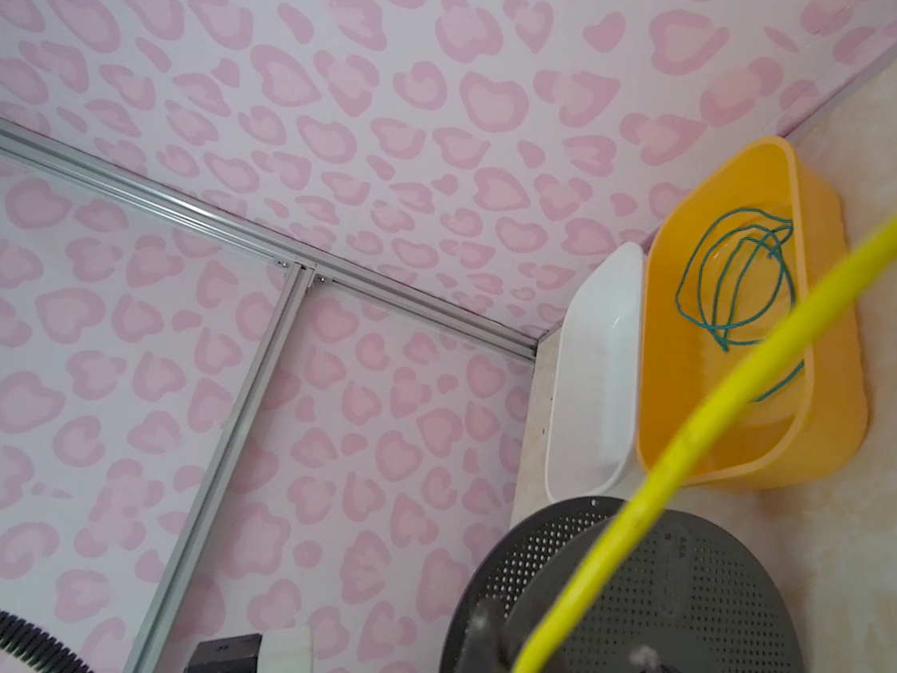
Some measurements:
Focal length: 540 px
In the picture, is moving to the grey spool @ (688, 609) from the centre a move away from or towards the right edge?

Towards

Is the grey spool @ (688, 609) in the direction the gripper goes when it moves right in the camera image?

Yes

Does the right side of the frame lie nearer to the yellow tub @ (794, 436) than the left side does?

Yes

